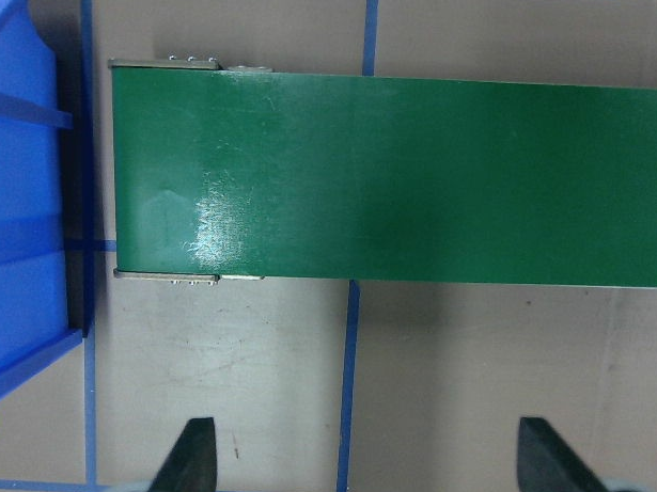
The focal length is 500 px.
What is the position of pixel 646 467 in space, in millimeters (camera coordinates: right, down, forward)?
(308, 215, 472)

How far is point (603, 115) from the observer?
0.362 m

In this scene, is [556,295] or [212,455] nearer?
[212,455]

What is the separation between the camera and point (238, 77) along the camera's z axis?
356 mm

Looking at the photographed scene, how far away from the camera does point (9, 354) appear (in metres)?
0.359

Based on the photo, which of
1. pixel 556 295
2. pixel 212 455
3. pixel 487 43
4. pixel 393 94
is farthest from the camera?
pixel 556 295

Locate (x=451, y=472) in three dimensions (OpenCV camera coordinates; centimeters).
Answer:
(11.8, 21.7, 47.2)

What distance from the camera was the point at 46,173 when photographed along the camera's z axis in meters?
0.404

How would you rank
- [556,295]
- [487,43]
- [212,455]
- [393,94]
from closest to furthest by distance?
[212,455] < [393,94] < [487,43] < [556,295]

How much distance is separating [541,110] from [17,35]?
0.381 m

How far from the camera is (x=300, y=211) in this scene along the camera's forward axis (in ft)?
1.214

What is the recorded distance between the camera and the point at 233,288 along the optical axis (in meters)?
0.448

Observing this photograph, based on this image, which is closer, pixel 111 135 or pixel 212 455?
pixel 212 455

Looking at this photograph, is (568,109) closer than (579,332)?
Yes

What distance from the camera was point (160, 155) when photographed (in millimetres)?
364

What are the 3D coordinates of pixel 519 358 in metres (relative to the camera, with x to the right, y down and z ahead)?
(0.177, 0.104, 0.457)

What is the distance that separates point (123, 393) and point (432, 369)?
0.943 feet

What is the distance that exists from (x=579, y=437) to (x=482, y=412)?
9.8 cm

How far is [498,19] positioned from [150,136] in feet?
0.981

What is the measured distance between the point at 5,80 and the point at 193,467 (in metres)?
0.336

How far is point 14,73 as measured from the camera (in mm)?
354

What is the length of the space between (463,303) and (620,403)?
0.182 meters

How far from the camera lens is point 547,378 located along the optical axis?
460mm
